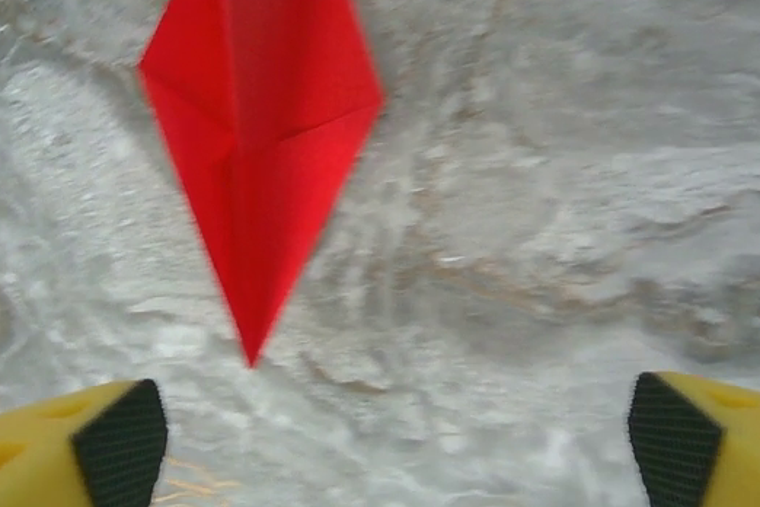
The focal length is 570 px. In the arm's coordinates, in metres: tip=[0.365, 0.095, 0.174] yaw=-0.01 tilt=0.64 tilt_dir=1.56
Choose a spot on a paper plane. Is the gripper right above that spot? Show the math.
Paper plane: pixel (258, 115)
Where the gripper would land: (395, 341)
Offset right in the image ≈ -0.056 m
Offset up in the image ≈ 0.095 m
Image right, in the arm's axes = (cos(yaw), sin(yaw)) = (cos(-0.01), sin(-0.01)) = (1.000, -0.010)
Image up, in the arm's axes = (-sin(yaw), cos(yaw)) = (0.010, 1.000)
Move = offset right * image right + offset up * image up = -0.056 * (1.000, -0.010) + 0.095 * (0.010, 1.000) = (-0.055, 0.096) m
New position = tip + move = (0.365, 0.095) + (-0.055, 0.096) = (0.310, 0.191) m
Distance to move = sqrt((-0.055)^2 + 0.096^2) = 0.111 m
Lined up (within 0.02 m)? 0.111 >= 0.02, so no
